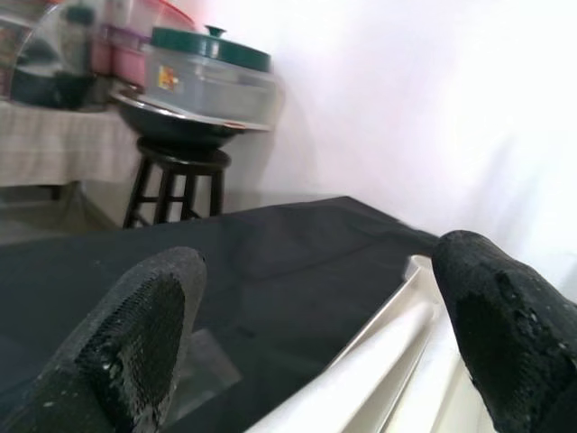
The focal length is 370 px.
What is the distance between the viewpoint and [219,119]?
0.875 metres

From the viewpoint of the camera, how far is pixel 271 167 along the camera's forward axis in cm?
104.8

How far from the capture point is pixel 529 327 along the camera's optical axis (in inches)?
2.49

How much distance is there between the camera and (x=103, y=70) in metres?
1.031

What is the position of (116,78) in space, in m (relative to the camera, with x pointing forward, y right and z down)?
(1.072, -0.514, -0.404)

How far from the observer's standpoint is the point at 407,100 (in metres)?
0.801

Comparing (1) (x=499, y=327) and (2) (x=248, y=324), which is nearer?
(1) (x=499, y=327)

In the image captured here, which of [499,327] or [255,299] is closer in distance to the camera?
[499,327]

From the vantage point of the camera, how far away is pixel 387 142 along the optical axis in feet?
2.735

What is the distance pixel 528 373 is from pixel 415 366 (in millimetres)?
258

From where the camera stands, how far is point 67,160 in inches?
39.15

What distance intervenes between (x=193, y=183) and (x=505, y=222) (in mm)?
782

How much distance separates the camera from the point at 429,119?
30.69 inches

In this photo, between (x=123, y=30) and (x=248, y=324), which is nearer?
(x=248, y=324)

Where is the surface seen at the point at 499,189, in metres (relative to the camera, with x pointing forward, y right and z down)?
(0.709, 0.405, -0.048)

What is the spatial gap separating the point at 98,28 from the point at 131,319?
1.176 meters

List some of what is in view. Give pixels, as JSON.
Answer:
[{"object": "leg", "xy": [361, 380]}]

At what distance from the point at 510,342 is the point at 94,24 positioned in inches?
47.22
